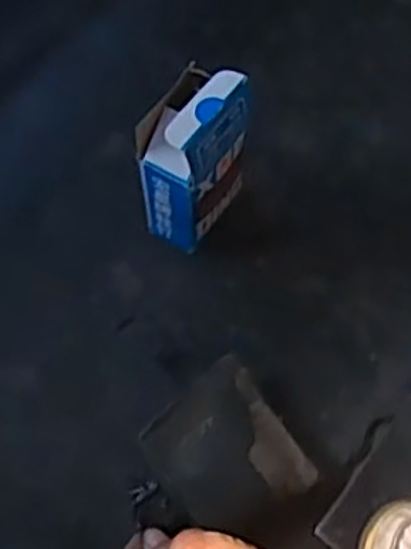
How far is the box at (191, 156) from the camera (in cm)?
63.7
